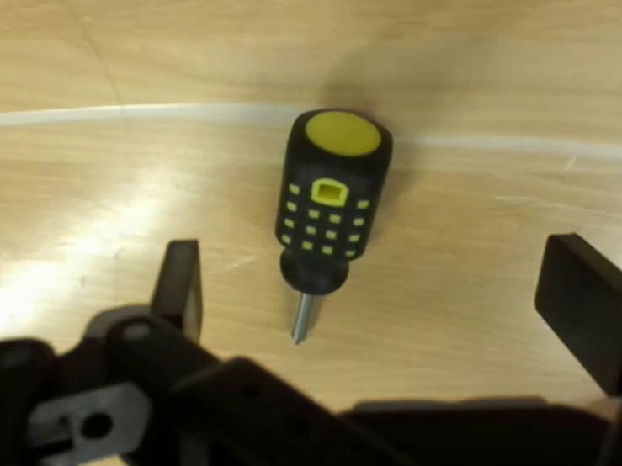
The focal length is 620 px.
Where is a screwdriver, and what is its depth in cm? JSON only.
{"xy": [337, 162], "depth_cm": 19.0}
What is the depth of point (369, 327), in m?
0.284
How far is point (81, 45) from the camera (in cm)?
23.7
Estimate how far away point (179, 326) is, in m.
0.125
